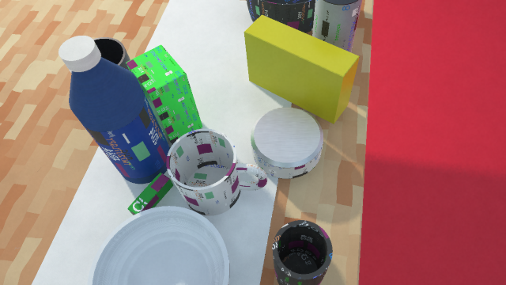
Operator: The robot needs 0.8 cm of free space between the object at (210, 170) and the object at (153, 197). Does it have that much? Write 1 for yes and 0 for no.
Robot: 1
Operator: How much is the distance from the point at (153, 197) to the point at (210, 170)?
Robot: 7.4 cm
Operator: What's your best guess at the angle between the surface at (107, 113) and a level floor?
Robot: 62°
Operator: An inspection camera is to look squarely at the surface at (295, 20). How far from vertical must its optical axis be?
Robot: 85°
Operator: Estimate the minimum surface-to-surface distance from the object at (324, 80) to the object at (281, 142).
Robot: 2.3 cm
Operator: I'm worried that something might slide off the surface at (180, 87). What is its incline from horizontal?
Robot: 90°
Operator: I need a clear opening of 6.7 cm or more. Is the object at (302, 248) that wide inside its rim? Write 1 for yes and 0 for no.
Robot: 0
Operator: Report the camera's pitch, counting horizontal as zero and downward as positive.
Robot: 57°
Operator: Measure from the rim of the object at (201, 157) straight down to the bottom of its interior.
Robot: 7.0 cm
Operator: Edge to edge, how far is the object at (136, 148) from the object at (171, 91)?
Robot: 0.4 cm
